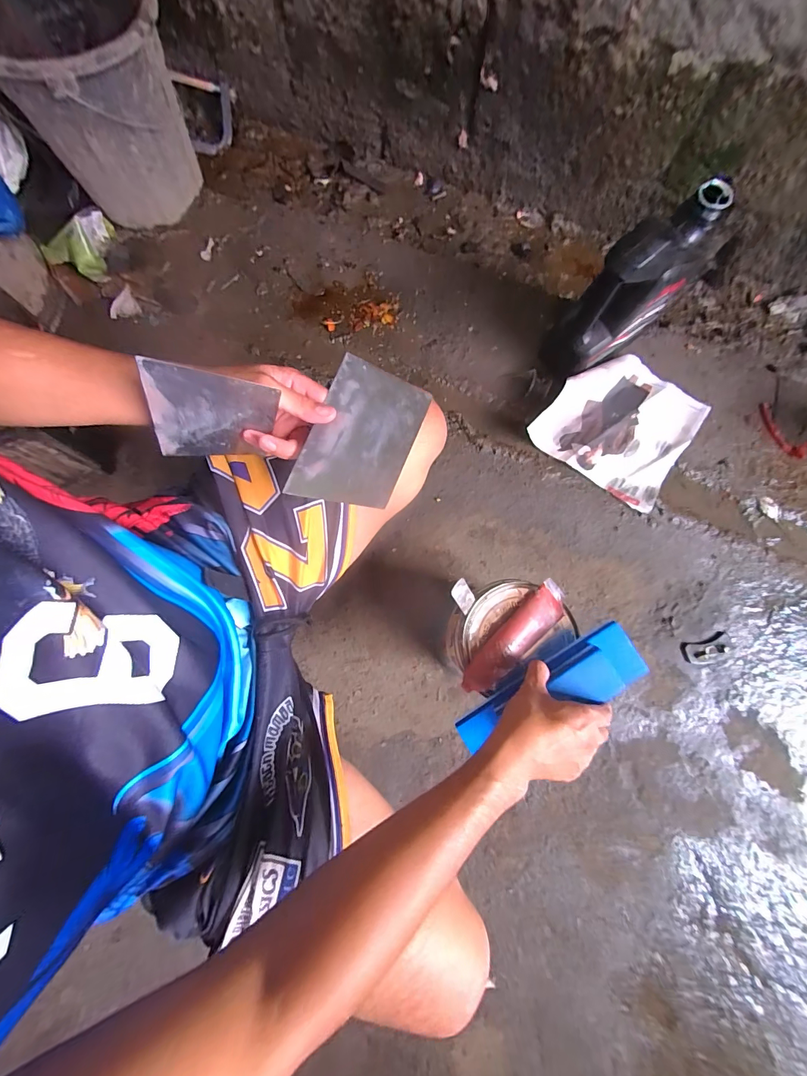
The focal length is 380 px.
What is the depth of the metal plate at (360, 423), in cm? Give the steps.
Edge pixels: (386, 372), (327, 502)
True span ≈ 13.0 cm
Span in pixels = sqrt((386 - 327)^2 + (502 - 372)^2) = 143 px
Depth = focal length * true span / span in pixels = 380 * 13.0 / 143 = 34.5 cm
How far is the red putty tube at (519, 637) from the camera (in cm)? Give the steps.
Edge pixels: (560, 589), (465, 691)
True span ≈ 17.3 cm
Span in pixels = sqrt((560 - 465)^2 + (691 - 589)^2) = 139 px
Depth = focal length * true span / span in pixels = 380 * 17.3 / 139 = 47.3 cm
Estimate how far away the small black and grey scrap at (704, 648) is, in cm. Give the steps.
Edge pixels: (682, 656), (730, 641)
True span ≈ 9.4 cm
Span in pixels = sqrt((730 - 682)^2 + (656 - 641)^2) = 50 px
Depth = focal length * true span / span in pixels = 380 * 9.4 / 50 = 71.4 cm
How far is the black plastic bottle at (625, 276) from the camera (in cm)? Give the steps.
Edge pixels: (731, 182), (548, 372)
True span ≈ 45.5 cm
Span in pixels = sqrt((731 - 548)^2 + (372 - 182)^2) = 264 px
Depth = focal length * true span / span in pixels = 380 * 45.5 / 264 = 65.5 cm
